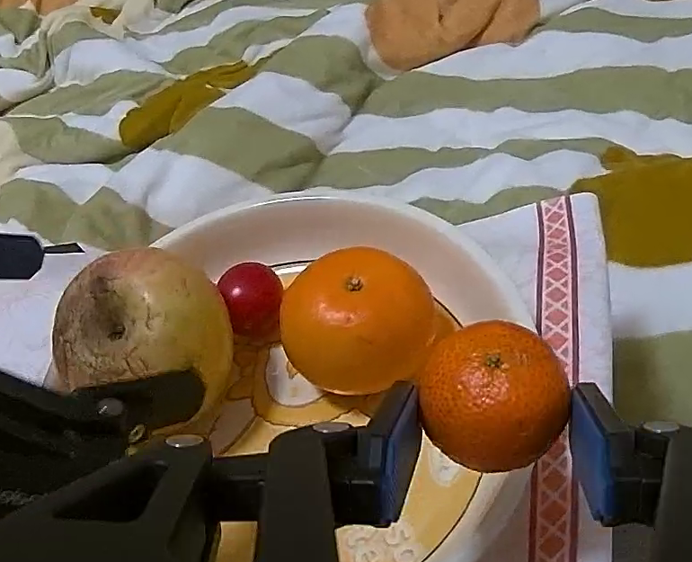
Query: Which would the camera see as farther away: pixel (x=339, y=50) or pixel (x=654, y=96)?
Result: I think pixel (x=339, y=50).
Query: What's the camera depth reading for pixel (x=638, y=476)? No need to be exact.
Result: It's about 0.09 m away.
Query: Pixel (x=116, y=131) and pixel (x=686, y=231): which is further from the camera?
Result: I think pixel (x=116, y=131).
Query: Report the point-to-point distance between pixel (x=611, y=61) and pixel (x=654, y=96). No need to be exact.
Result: Close to 0.08 m.
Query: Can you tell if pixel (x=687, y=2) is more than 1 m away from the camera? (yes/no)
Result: No.
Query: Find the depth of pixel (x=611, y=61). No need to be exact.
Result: Close to 0.67 m.
